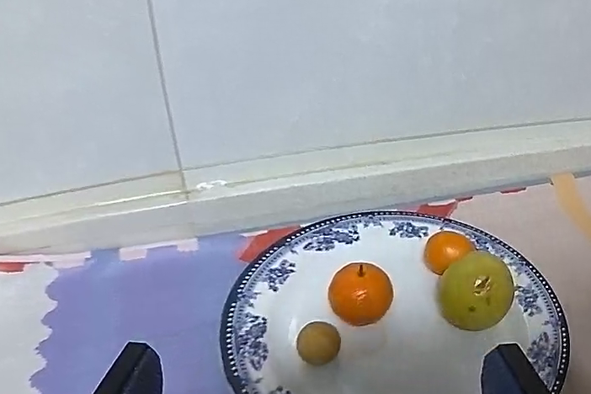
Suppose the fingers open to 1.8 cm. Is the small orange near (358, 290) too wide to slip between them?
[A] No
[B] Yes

[B]

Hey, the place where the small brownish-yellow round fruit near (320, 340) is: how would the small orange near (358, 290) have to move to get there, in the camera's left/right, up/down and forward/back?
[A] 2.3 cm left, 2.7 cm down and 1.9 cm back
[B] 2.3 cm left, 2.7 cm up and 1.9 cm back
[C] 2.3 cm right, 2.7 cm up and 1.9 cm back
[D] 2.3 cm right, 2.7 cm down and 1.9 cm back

[A]

